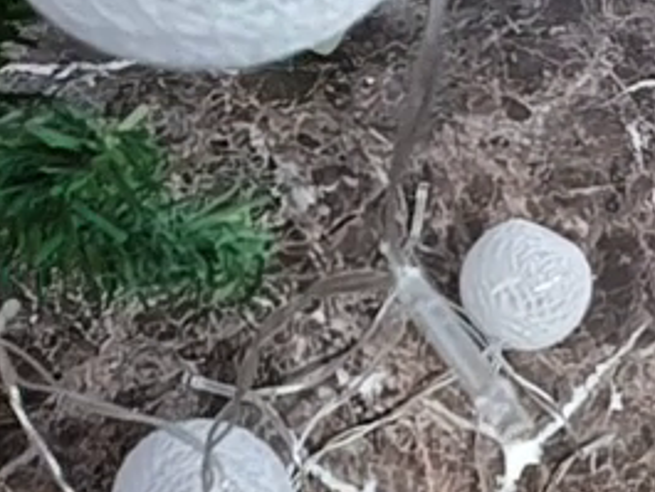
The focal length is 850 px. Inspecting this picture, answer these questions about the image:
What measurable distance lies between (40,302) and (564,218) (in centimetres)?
23.7

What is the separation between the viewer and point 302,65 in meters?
0.376

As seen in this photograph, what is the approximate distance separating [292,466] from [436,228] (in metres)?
0.124

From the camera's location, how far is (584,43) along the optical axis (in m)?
0.463

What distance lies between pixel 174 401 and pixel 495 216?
0.169m

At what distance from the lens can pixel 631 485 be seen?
324 mm

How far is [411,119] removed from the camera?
1.244 feet

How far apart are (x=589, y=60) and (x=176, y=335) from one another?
292 mm

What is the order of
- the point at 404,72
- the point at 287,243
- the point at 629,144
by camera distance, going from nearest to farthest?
the point at 287,243
the point at 404,72
the point at 629,144

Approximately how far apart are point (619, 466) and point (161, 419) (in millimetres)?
184

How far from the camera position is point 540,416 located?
32.7 cm

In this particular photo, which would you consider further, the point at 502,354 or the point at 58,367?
the point at 502,354

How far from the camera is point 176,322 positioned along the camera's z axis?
0.967ft

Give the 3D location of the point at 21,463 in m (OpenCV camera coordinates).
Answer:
(-0.097, 0.069, 0.251)

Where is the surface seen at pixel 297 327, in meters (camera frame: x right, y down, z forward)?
(-0.011, 0.030, 0.311)

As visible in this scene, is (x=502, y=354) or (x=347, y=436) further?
(x=502, y=354)

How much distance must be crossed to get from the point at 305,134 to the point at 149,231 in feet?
0.742

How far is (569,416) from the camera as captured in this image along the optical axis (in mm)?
332

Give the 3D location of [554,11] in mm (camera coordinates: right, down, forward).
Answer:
(131, -136, 467)

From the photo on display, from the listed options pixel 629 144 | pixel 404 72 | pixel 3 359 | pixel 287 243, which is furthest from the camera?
pixel 629 144

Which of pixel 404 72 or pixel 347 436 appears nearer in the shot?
pixel 347 436

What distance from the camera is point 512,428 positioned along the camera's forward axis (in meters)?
0.320

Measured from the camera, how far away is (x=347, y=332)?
317 mm
